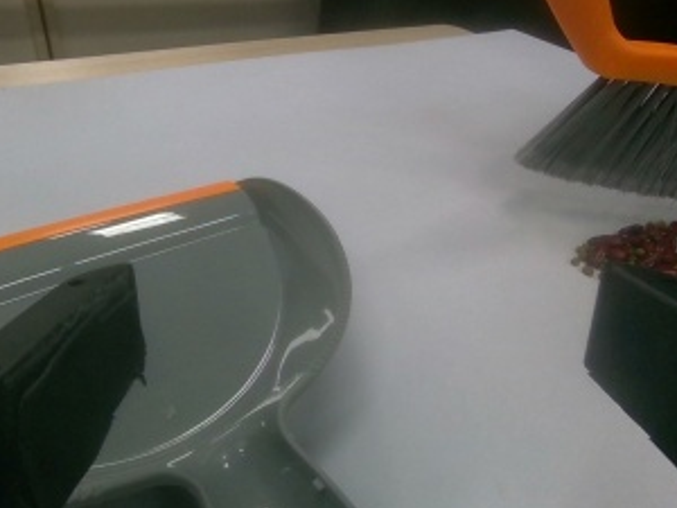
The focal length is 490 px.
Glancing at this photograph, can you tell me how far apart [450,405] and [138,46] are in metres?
1.502

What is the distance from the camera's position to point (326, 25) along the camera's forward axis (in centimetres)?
155.5

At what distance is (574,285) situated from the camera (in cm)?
24.4

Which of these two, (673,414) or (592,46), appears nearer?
(673,414)

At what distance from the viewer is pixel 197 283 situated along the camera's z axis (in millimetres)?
201

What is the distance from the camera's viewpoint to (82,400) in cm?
6.8

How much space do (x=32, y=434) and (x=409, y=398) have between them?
0.139 m

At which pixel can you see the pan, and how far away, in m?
(210, 319), 0.188 m

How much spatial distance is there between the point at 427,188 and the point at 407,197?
0.73 inches

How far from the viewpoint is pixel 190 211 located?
0.234m

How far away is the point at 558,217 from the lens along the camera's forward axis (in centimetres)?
29.2

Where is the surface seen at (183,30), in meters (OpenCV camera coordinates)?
(-0.465, -0.671, 1.433)

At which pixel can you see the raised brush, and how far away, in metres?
[653,138], 0.270 metres

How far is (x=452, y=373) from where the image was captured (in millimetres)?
190

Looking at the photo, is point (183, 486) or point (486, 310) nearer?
point (183, 486)

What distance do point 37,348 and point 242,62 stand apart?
1.295ft

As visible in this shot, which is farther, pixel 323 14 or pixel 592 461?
pixel 323 14

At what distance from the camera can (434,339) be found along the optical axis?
0.202 metres

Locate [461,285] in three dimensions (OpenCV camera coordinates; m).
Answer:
(0.057, 0.015, 0.231)
